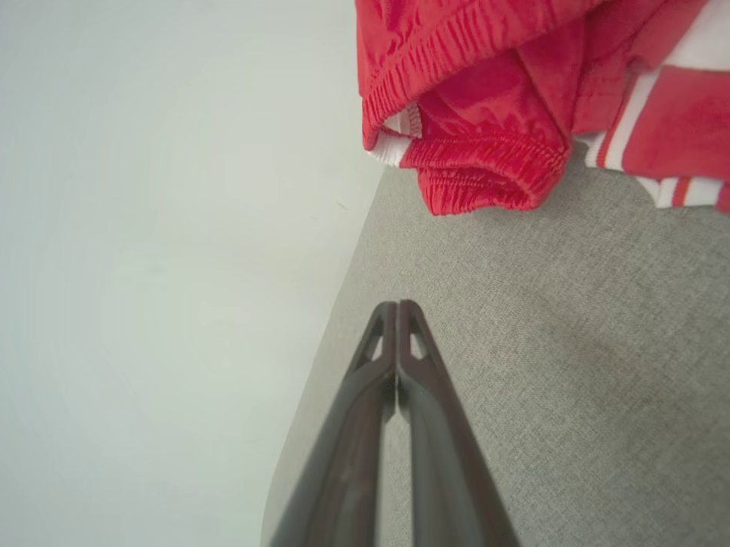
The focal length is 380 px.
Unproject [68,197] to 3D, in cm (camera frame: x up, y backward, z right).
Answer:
(9.5, -49.9, -37.0)

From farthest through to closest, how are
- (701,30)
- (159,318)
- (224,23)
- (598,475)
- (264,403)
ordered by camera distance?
1. (264,403)
2. (159,318)
3. (224,23)
4. (598,475)
5. (701,30)

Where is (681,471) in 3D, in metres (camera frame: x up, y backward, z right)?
(-0.056, -0.092, 0.088)

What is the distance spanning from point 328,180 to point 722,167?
50.5cm

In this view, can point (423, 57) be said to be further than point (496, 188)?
No

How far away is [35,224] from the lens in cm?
50.5

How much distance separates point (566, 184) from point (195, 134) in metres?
0.49

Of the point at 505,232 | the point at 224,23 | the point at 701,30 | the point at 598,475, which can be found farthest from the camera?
the point at 224,23

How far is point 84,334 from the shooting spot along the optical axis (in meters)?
0.59

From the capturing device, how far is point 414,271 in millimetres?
257

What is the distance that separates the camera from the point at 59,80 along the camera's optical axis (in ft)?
1.41

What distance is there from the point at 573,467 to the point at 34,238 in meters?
0.64

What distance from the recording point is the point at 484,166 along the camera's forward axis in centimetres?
12.6

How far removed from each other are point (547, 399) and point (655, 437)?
1.58 inches

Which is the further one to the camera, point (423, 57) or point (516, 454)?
point (516, 454)

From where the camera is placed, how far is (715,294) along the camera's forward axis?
3.61 inches

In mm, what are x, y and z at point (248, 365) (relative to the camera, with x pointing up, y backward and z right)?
(-168, -707, -210)

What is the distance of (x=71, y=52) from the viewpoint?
419mm

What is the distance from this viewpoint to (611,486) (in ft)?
0.36

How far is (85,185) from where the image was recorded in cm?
49.8

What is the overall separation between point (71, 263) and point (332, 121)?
0.40 metres

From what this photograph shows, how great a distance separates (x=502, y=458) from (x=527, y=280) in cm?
7.7

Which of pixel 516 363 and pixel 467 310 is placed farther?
pixel 467 310
